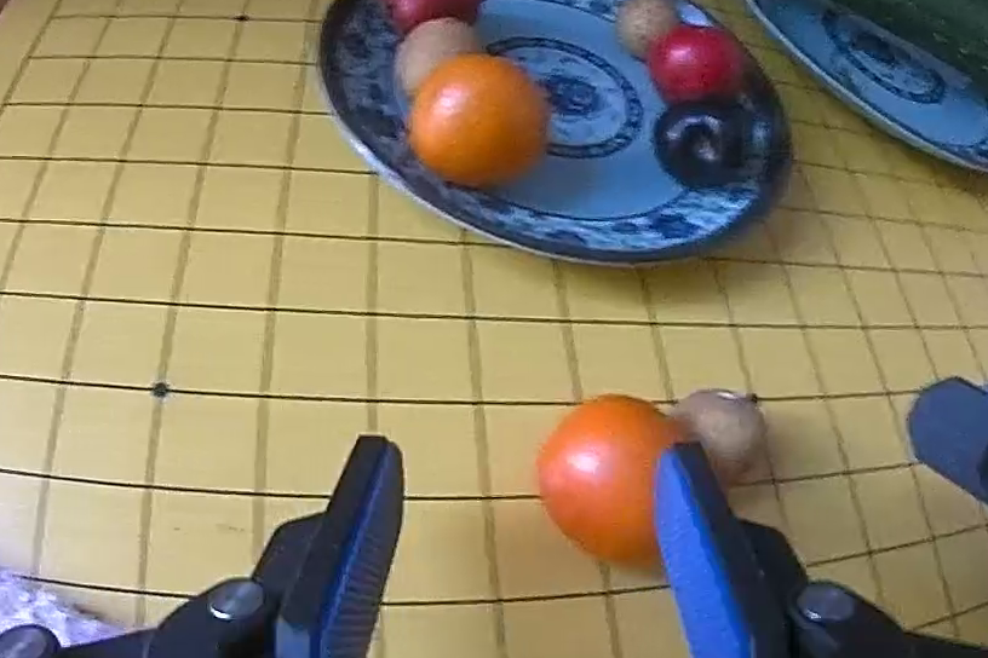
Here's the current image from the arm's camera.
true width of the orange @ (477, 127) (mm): 33
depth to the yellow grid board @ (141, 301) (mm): 157
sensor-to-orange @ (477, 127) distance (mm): 174
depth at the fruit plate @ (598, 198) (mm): 204
